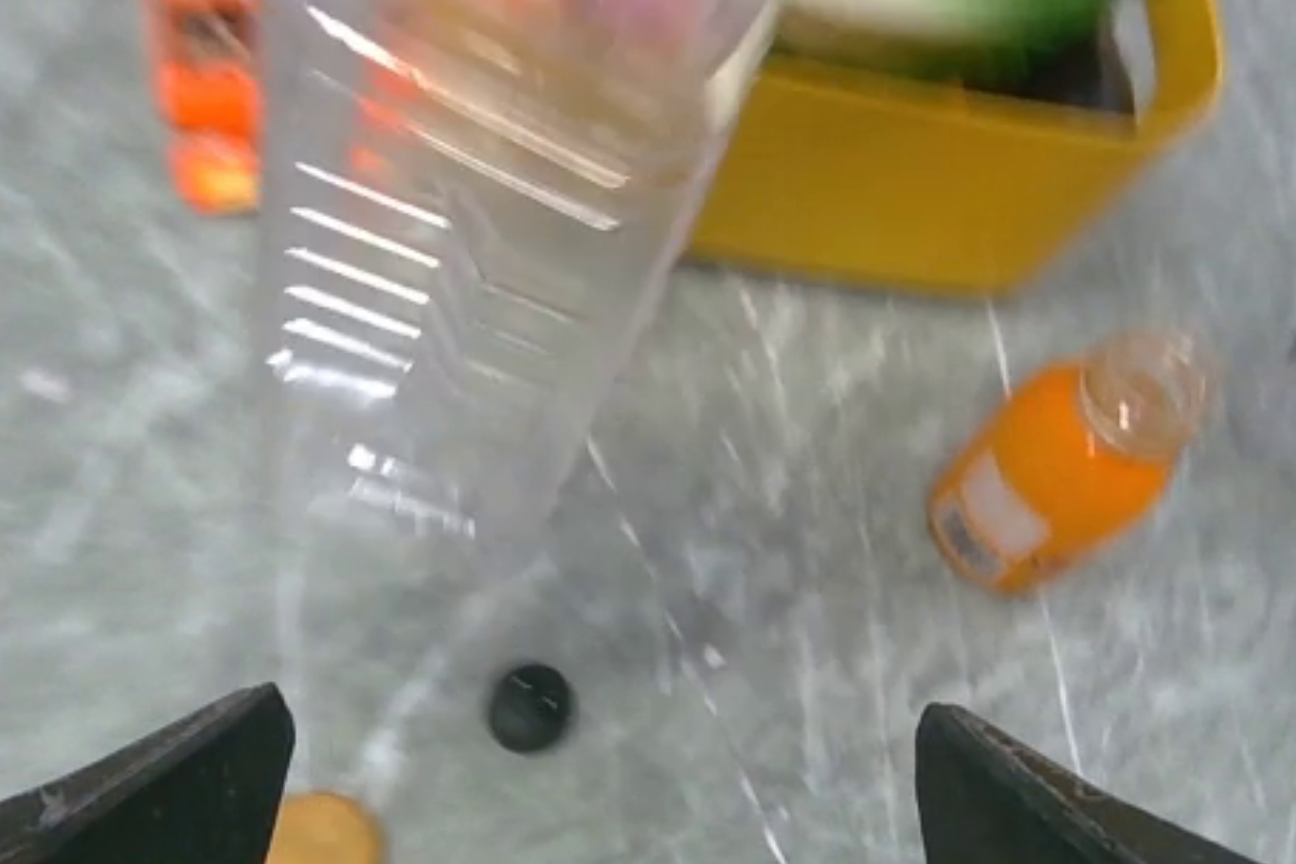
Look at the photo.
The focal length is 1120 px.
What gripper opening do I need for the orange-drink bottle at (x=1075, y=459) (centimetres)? Probably around 5.9 centimetres.
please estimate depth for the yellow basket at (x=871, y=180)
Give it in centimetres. Estimated at 41.2 centimetres.
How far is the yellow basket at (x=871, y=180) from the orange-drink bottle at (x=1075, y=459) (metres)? approx 0.131 metres
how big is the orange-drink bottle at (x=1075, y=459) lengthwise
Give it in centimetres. Best guess, 11.7 centimetres.
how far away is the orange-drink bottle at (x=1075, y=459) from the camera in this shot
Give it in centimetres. The camera is 36.8 centimetres from the orange-drink bottle at (x=1075, y=459).
